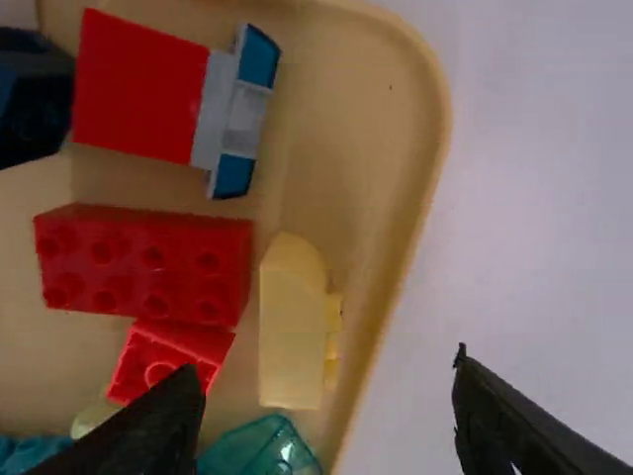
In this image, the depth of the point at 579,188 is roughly 13 centimetres.
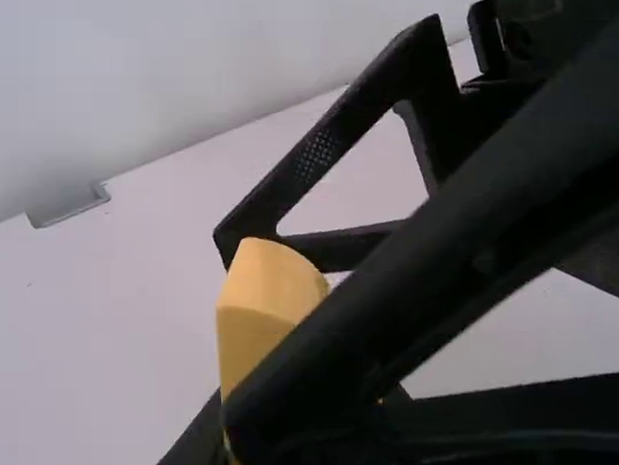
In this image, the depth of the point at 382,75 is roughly 11 centimetres.
